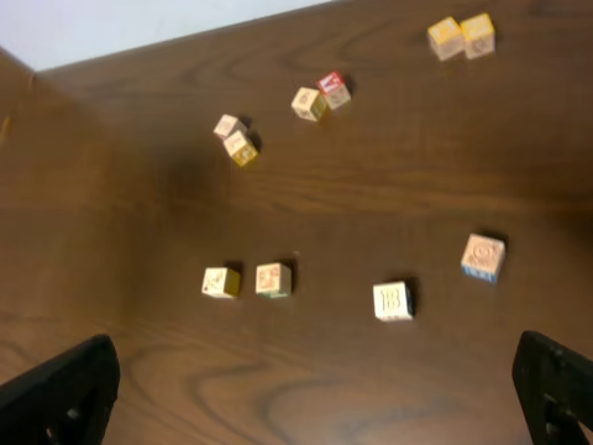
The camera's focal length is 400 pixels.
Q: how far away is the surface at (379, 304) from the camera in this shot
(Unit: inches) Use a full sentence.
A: The depth of the surface at (379, 304) is 14.8 in.
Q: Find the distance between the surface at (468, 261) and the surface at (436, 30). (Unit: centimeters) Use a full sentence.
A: The actual distance between the surface at (468, 261) and the surface at (436, 30) is close to 27.6 cm.
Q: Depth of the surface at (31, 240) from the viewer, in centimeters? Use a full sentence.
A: The surface at (31, 240) appears at a camera distance of 72.8 cm.
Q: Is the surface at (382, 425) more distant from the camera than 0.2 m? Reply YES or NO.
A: YES.
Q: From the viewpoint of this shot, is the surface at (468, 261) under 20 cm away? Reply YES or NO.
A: NO.
